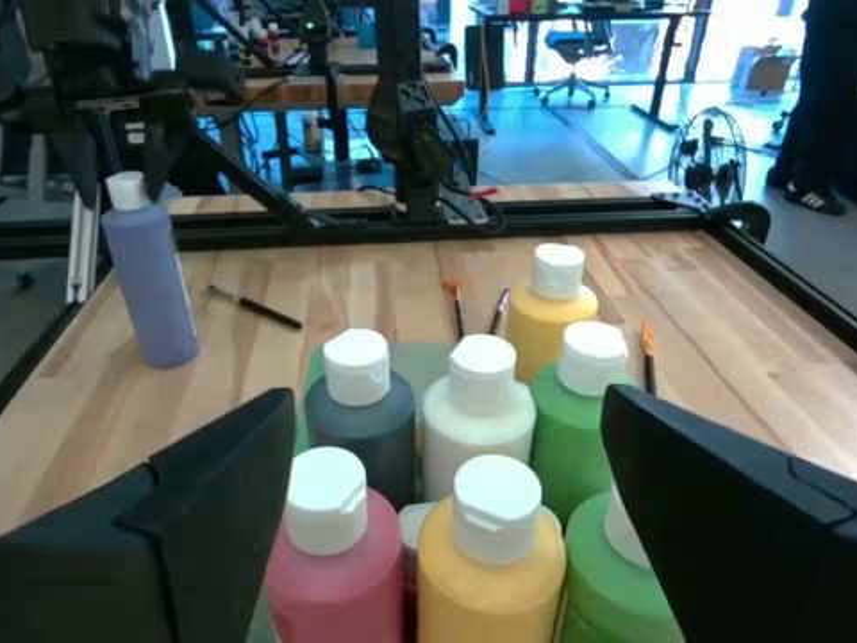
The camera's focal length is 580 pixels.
If this photo were flipped top-to-bottom, on which side would the lavender-blue bottle at (134, 224) appear, left or right?
Options: left | right
left
If the camera were focused on the yellow bottle at (491, 547), would switching to the lavender-blue bottle at (134, 224) mean focusing farther away?
Options: no | yes
yes
Does the yellow bottle at (491, 547) miss out on being the more distant of it and the lavender-blue bottle at (134, 224) from the lens?
Options: no | yes
yes
If the gripper swept sideways toward the lavender-blue bottle at (134, 224), which of its sides, left or right, would the gripper reach last, as seen from the camera?
Options: right | left
left
